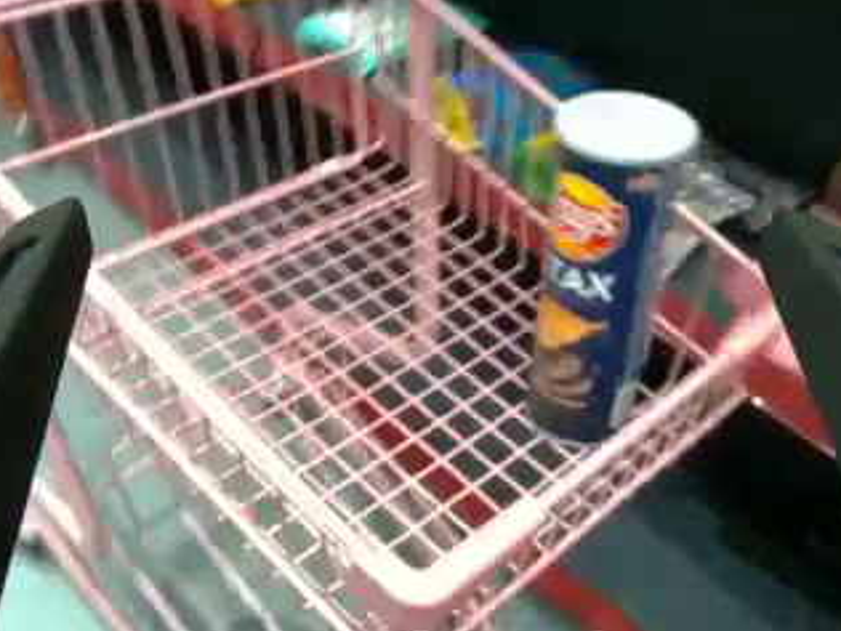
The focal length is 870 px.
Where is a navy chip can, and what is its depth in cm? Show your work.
Position in the image: (624, 134)
Opposite edges: (544, 261), (661, 272)
Span in pixels = √((661 − 544)² + (272 − 261)²) = 118 px
Actual span ≈ 6.0 cm
Depth = focal length × actual span / span in pixels = 870 × 6.0 / 118 = 44.2 cm
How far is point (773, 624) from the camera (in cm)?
98.2
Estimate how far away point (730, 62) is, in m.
0.95
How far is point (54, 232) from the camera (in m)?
0.12
